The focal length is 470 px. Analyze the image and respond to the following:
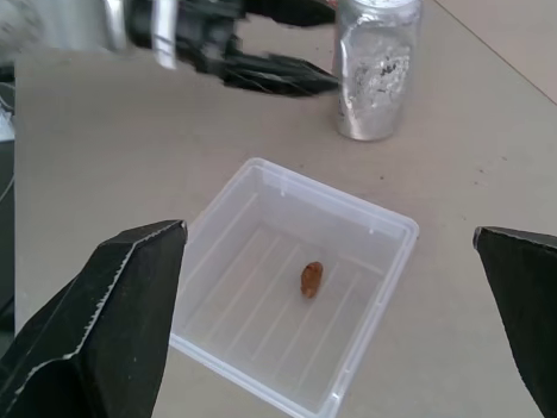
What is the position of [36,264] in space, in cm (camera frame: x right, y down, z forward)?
(-14.1, 3.3, 28.0)

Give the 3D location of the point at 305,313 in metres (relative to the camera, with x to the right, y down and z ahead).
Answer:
(0.015, 0.058, 0.263)

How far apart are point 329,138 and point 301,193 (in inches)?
3.42

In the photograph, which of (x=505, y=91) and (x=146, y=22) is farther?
(x=505, y=91)

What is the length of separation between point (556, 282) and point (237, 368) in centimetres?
19.2

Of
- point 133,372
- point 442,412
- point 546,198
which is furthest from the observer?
point 546,198

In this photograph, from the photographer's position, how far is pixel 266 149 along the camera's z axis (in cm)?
33.7

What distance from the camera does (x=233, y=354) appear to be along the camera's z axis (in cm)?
24.7

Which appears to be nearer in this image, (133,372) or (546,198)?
(133,372)

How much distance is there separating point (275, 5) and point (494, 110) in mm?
186

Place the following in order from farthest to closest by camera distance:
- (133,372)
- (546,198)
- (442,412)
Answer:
1. (546,198)
2. (442,412)
3. (133,372)

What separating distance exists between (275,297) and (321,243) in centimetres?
4.6

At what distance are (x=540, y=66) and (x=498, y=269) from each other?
1.225ft

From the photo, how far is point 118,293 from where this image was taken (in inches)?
2.69

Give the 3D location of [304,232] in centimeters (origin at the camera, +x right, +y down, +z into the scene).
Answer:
(1.6, 1.5, 29.4)

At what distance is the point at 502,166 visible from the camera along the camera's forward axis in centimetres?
32.1

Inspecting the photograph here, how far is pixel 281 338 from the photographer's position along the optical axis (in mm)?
253

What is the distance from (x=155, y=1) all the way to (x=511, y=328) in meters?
0.253

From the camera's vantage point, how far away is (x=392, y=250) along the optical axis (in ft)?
0.890

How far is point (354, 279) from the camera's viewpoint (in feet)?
0.907

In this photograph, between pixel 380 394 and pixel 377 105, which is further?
pixel 377 105

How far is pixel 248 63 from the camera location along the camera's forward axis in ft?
0.883

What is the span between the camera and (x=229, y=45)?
10.57 inches
